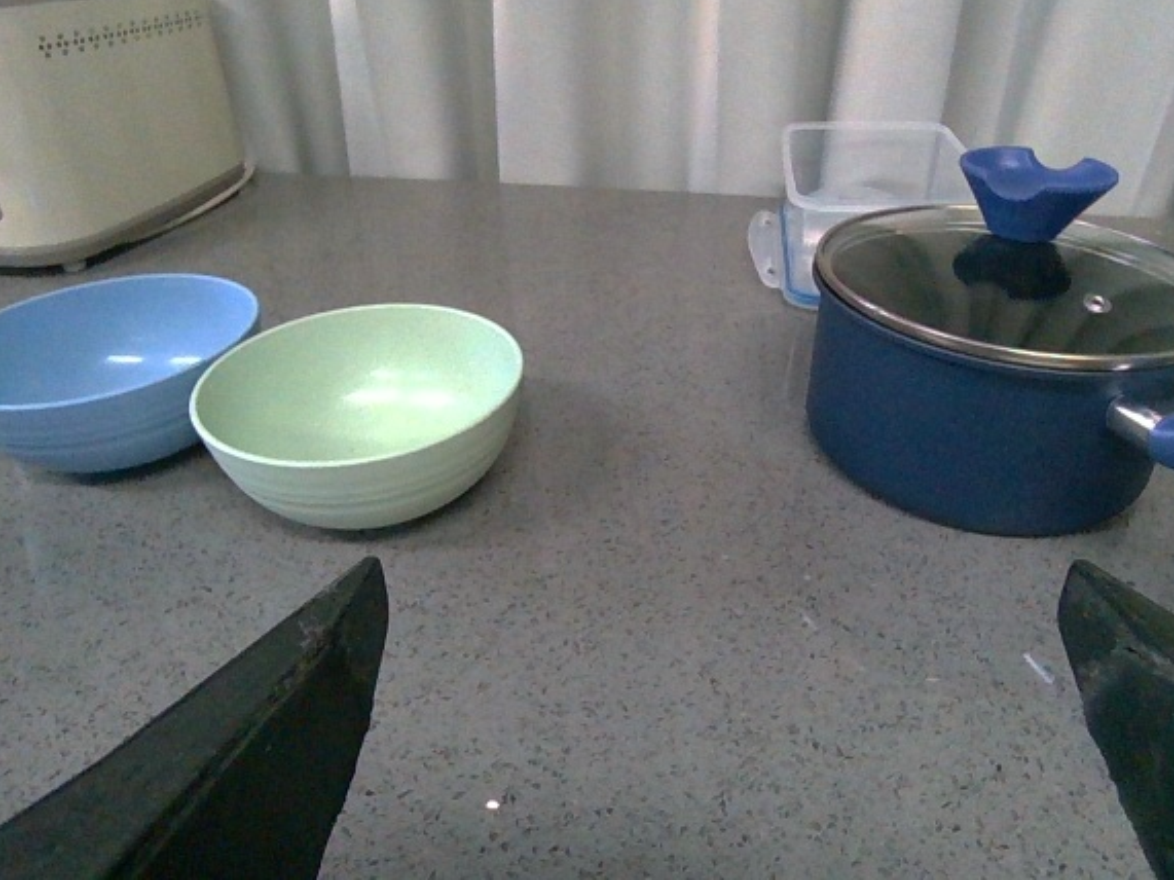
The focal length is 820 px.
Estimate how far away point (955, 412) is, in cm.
32.4
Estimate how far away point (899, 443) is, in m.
0.35
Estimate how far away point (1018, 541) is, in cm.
34.7
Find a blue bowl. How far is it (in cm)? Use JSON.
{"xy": [93, 367], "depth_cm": 43.0}
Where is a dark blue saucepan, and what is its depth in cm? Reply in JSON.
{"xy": [998, 385], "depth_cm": 31.0}
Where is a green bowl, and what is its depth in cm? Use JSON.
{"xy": [354, 418], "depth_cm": 40.6}
